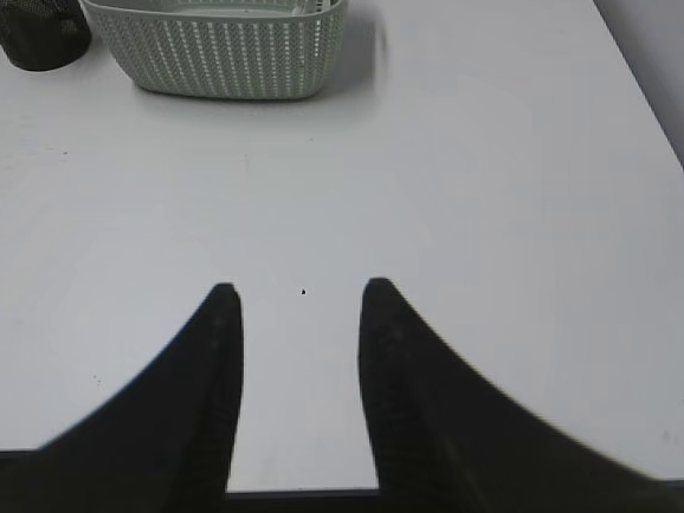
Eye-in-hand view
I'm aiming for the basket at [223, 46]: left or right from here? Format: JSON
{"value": "left"}

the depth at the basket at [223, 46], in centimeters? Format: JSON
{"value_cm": 42}

